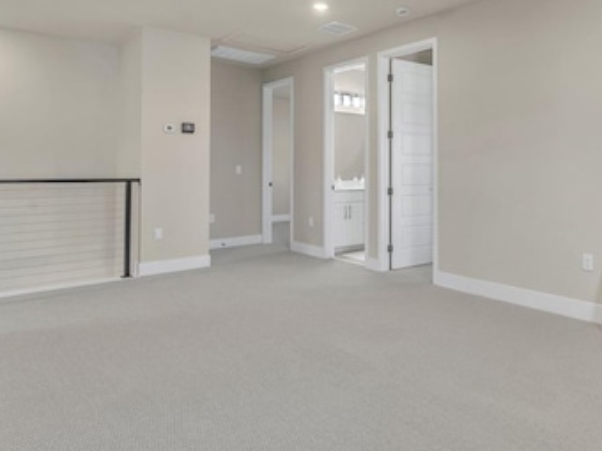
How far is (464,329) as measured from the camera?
355 centimetres

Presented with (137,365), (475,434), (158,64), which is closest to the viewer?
(475,434)

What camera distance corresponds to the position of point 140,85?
18.8 ft

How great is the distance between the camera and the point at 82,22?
5.63 m

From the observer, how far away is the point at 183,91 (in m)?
5.94

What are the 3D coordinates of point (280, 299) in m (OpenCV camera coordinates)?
(-0.14, 0.65, 4.65)

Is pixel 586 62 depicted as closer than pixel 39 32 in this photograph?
Yes

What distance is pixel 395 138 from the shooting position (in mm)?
5510

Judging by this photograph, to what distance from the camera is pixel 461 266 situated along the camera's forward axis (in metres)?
4.66

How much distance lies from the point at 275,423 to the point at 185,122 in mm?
4343

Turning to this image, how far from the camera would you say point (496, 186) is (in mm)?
4213

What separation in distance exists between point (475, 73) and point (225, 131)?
4.39 metres

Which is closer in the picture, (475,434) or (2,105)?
(475,434)

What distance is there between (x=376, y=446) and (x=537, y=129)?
2.91 meters

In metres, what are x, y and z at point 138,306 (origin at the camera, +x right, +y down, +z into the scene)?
(-1.34, 0.67, 4.64)

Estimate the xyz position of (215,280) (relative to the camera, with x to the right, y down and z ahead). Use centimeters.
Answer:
(-85, 55, 555)

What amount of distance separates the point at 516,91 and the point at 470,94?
1.72 feet

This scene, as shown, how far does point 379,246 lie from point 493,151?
6.31 feet

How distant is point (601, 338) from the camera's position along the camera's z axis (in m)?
3.21

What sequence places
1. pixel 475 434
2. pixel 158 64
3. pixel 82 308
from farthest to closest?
1. pixel 158 64
2. pixel 82 308
3. pixel 475 434

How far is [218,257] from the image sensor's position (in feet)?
22.9

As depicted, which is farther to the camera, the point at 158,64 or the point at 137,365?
the point at 158,64

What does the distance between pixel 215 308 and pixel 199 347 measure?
0.94 m
